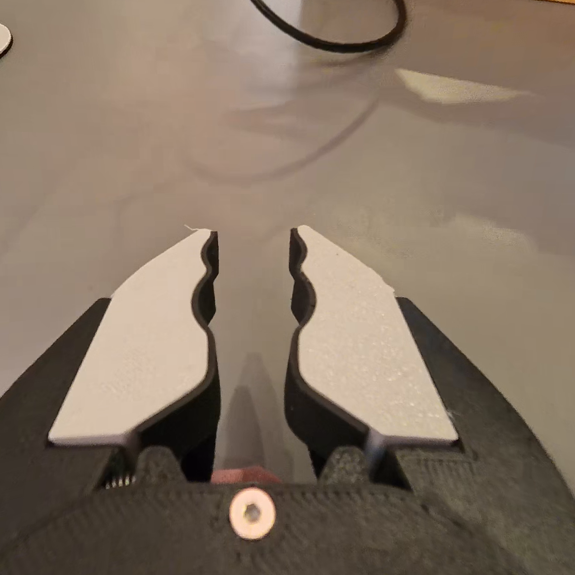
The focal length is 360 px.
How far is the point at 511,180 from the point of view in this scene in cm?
22.4

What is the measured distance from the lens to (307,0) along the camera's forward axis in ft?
0.976

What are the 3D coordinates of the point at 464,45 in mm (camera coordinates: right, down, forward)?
(132, -185, 278)

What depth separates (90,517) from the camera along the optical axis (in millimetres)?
49

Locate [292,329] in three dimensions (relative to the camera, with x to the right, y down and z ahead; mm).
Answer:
(1, 19, 179)

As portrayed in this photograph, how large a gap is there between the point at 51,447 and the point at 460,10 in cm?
39.3

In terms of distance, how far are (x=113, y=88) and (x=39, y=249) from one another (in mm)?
136

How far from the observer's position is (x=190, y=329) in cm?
8.3

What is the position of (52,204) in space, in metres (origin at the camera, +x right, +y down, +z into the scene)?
(-0.140, -0.050, 0.199)

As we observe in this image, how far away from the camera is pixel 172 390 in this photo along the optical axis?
70 millimetres

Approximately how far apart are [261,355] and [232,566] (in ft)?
0.412

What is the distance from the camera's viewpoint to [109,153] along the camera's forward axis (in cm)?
21.7

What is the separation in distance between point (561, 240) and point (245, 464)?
19.7 centimetres

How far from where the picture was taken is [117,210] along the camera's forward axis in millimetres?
200

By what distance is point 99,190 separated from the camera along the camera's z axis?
0.671 ft

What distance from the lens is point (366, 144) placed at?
0.231 metres
